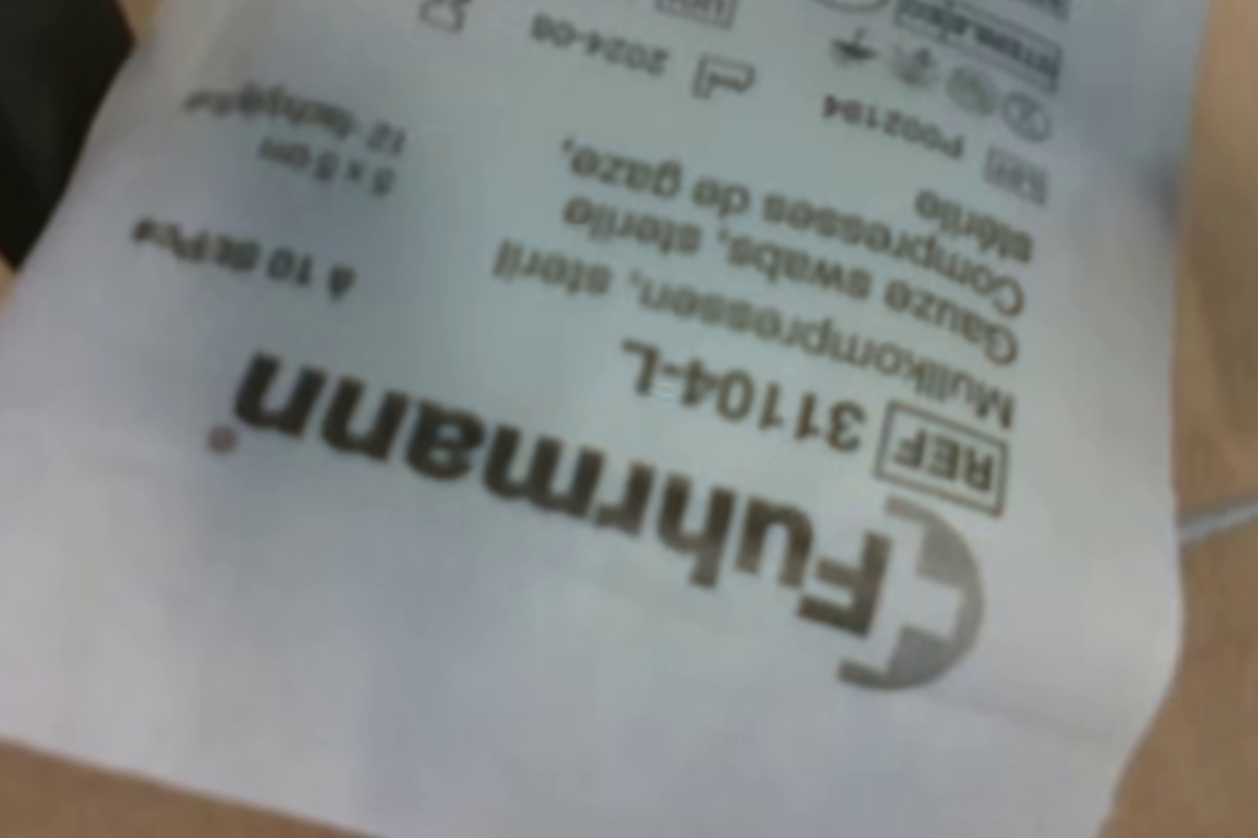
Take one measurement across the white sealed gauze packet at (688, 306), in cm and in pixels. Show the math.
Physical span ≈ 6.6 cm
Endpoints: (85, 149), (1170, 432)
Apparent span = √((1170 − 85)² + (432 − 149)²) = 1121 px
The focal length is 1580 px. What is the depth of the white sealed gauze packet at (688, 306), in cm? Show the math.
Depth = focal length × physical span ÷ apparent span = 1580 × 6.6 ÷ 1121 = 9.3 cm
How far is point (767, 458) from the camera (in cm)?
8.1
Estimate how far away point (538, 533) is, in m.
0.079
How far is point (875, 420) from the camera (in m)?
0.084
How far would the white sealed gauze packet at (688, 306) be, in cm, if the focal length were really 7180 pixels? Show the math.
Depth = focal length × physical span ÷ apparent span = 7180 × 6.6 ÷ 1121 = 42.3 cm
